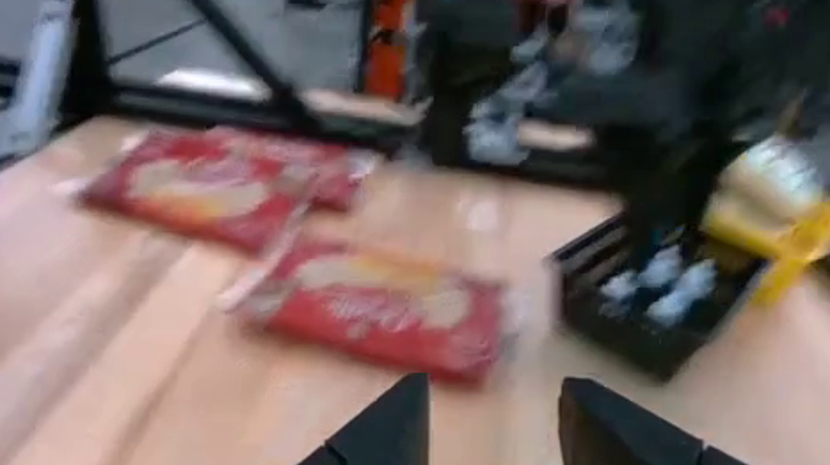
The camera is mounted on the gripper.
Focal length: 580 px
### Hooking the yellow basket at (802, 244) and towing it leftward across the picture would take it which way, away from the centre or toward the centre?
toward the centre

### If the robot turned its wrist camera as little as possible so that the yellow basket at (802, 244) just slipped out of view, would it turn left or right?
left

